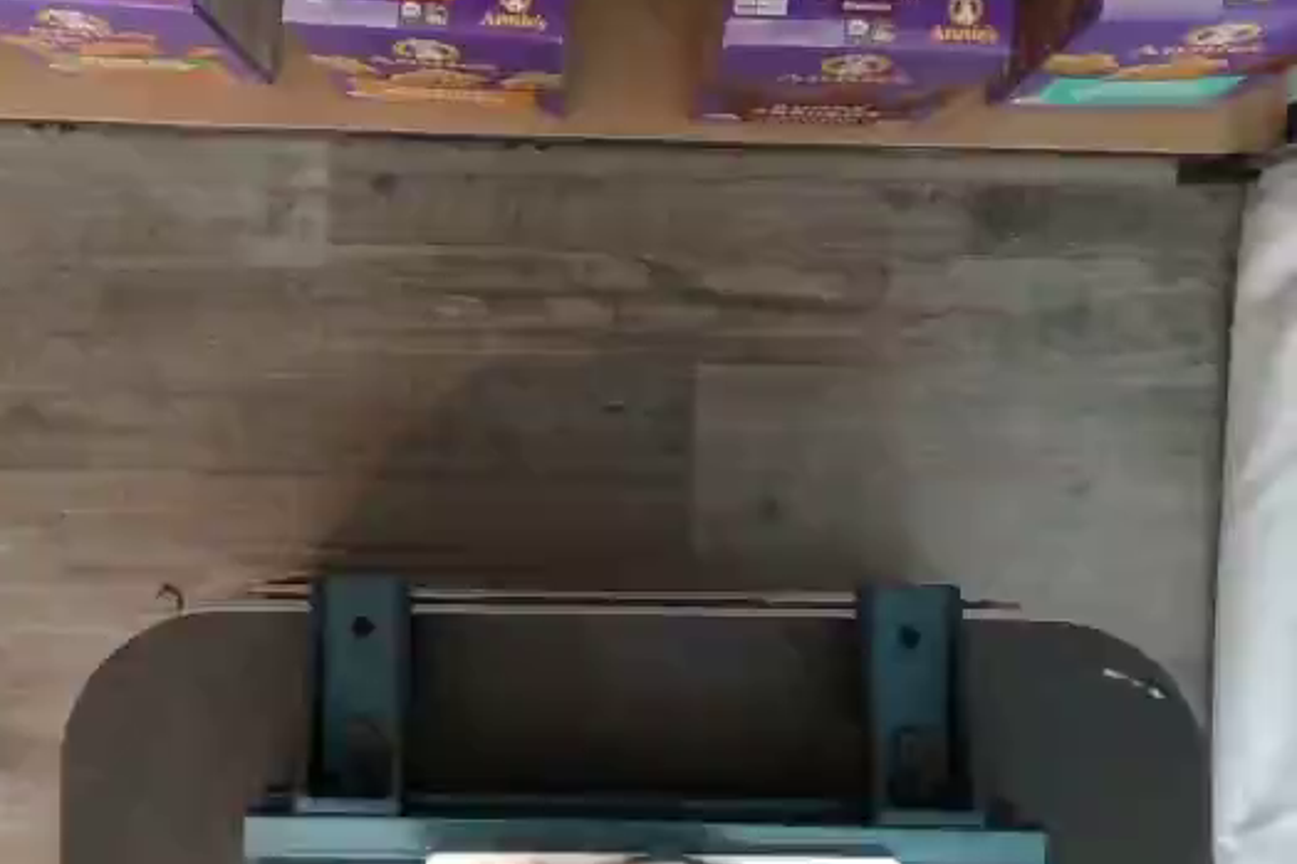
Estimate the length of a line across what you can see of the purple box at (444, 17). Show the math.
True span ≈ 13.7 cm
Edges: (286, 4), (565, 27)
Span in the image = √((565 − 286)² + (27 − 4)²) = 280 px
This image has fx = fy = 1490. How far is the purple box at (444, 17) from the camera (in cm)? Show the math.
Depth = focal length × true span ÷ span in the image = 1490 × 13.7 ÷ 280 = 72.9 cm
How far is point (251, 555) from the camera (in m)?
1.008
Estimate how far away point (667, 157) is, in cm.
99.5
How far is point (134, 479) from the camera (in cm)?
101.0
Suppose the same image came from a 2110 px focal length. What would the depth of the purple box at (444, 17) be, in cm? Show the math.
Depth = focal length × true span ÷ span in the image = 2110 × 13.7 ÷ 280 = 103.2 cm
